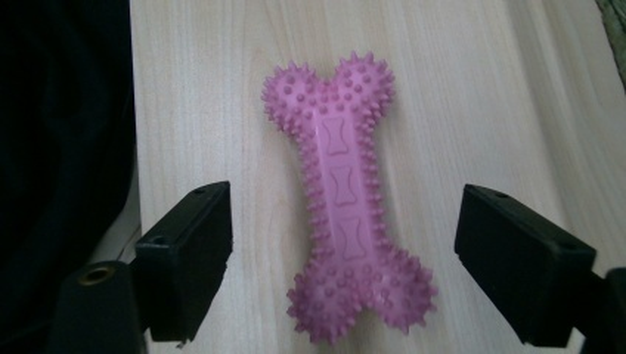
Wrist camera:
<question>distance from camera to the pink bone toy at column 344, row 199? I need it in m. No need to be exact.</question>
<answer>Estimated at 0.13 metres.</answer>
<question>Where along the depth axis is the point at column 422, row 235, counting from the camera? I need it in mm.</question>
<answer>149 millimetres.</answer>
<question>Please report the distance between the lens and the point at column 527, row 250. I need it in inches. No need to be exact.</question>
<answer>Estimated at 3 inches.</answer>
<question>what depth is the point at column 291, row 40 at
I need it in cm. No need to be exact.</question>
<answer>Depth: 17 centimetres.</answer>
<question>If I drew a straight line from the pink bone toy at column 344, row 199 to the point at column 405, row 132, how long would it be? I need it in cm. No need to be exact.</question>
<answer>The distance is about 6 centimetres.</answer>
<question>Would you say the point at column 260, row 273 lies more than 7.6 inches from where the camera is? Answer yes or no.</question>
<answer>no</answer>
